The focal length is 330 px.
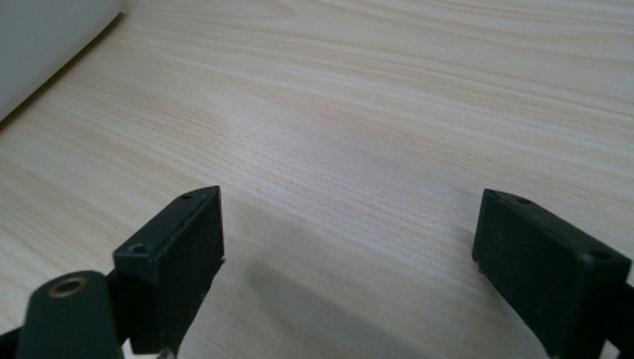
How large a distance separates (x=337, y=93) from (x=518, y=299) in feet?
0.359

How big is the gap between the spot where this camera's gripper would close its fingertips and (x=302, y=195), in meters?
0.022

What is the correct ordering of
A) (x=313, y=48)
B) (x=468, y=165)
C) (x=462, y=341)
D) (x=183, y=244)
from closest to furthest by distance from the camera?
(x=183, y=244) < (x=462, y=341) < (x=468, y=165) < (x=313, y=48)

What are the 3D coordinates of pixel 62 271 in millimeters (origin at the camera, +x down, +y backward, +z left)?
(35, -123, 97)

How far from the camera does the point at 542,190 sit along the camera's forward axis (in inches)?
4.72

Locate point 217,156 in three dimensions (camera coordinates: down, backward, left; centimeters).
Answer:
(-1.0, -14.2, 4.3)

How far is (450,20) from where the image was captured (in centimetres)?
16.7

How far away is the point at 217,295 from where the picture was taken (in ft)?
0.372

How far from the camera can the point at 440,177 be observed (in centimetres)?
12.7

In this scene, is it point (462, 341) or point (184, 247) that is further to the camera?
point (462, 341)

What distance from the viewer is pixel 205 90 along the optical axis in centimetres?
16.3

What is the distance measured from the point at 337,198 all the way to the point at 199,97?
0.088 m

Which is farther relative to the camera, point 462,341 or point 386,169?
point 386,169

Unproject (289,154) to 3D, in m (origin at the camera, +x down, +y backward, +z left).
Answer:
(-0.010, -0.139, 0.012)

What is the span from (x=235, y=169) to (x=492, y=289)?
106 mm

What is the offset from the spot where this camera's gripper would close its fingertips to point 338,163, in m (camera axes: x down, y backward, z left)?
(-0.013, -0.022, 0.000)

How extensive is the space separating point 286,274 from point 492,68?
0.130 metres

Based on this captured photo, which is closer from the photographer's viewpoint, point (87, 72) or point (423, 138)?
point (423, 138)

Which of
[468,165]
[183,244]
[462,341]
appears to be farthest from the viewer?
[468,165]

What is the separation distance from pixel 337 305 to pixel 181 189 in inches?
3.11

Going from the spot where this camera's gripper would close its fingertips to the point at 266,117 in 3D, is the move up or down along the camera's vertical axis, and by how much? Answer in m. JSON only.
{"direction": "up", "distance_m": 0.035}

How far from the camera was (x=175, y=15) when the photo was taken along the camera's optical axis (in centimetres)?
19.6

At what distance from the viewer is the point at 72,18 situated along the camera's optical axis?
16.9 centimetres

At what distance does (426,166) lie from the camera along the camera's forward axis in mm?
129

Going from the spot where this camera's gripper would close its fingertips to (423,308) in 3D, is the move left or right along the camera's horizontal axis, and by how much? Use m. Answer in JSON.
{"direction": "right", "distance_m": 0.026}

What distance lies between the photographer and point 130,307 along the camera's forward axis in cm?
6.1

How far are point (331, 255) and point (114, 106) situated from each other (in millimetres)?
134
